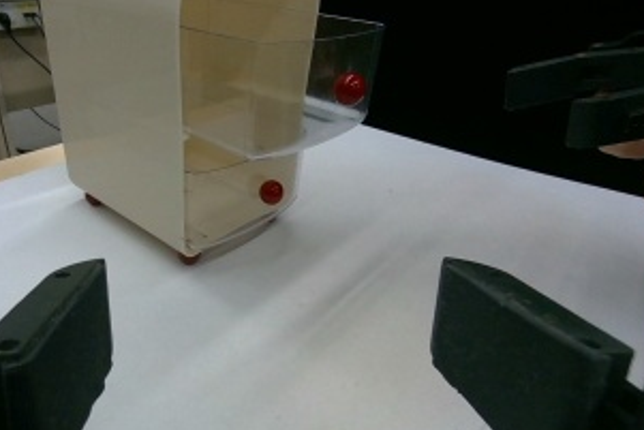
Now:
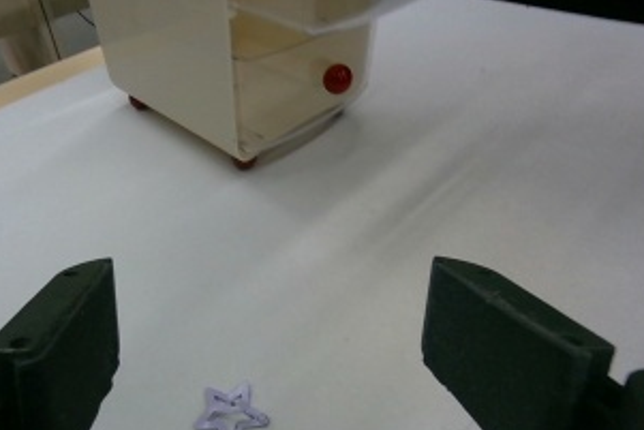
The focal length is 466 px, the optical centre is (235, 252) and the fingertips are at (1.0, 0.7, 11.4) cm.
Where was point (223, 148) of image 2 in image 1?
[171, 245]
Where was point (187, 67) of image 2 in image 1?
[143, 173]
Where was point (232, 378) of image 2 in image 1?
out of view
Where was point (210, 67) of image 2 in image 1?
[163, 175]
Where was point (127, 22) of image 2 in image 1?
[92, 131]
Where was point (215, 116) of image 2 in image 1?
[165, 216]
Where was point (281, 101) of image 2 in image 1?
[223, 207]
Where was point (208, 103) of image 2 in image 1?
[159, 204]
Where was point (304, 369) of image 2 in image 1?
out of view
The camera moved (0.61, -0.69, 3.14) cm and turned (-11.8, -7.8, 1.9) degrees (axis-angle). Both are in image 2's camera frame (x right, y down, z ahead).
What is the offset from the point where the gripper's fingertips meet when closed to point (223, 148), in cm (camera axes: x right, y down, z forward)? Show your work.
In image 1: (171, 245)
Lens distortion: small
Corrected for the turn = (171, 245) rotated by (11.8, 7.8, -1.9) degrees = (232, 149)
Parallax in x = 232 − 223 = 9 px, too small to triangulate
Depth by eye ≈ 29.7 cm
Right of the camera = (x − centre x) × depth / focal length = (223 − 235) × 29.7 / 466 = -0.8 cm
Down from the camera = (y − centre y) × depth / focal length = (148 − 252) × 29.7 / 466 = -6.6 cm
Offset = (right, down, depth) − fingertips = (-0.8, -6.6, 29.7) − (1.0, 0.7, 11.4) = (-1.8, -7.3, 18.3) cm
Would the fingertips close on that exact spot? no
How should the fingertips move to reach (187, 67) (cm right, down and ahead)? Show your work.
In image 1: (143, 173)
Lens distortion: small, but there's too little parallax to triangulate reliably
Depth by eye ≈ 27.9 cm
Right of the camera = (x − centre x) × depth / focal length = (187 − 235) × 27.9 / 466 = -2.9 cm
Down from the camera = (y − centre y) × depth / focal length = (67 − 252) × 27.9 / 466 = -11.1 cm
Offset = (right, down, depth) − fingertips = (-2.9, -11.1, 27.9) − (1.0, 0.7, 11.4) = (-3.9, -11.8, 16.5) cm
Would the fingertips close on that exact spot? no
